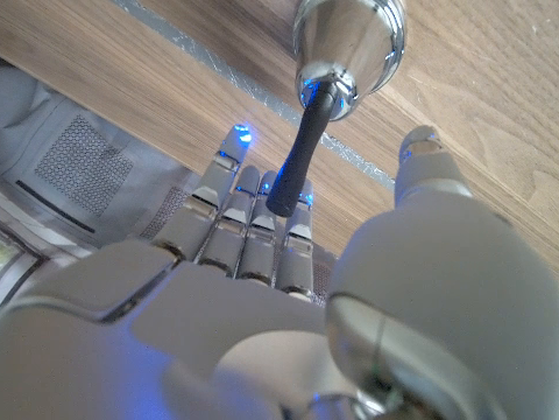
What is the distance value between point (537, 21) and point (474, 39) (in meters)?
0.025

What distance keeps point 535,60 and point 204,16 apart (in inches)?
8.63

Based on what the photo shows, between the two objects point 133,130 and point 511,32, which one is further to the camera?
point 133,130

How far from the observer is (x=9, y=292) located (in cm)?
32.0

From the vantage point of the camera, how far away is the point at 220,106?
28.9 centimetres

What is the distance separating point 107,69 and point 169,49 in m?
0.123

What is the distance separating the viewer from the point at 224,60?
23.4 cm

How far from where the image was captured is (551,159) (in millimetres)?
190

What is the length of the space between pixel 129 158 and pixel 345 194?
0.365m

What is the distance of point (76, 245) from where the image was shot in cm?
37.6

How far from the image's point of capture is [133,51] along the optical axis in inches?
10.67

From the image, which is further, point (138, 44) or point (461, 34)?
point (138, 44)

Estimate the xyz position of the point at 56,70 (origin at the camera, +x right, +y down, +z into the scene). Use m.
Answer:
(-0.309, -0.178, 0.363)

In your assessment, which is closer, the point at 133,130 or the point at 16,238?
the point at 16,238

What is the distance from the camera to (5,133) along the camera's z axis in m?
0.386

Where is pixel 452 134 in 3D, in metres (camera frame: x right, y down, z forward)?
(0.136, -0.054, 0.206)

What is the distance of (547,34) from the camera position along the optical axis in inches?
5.41
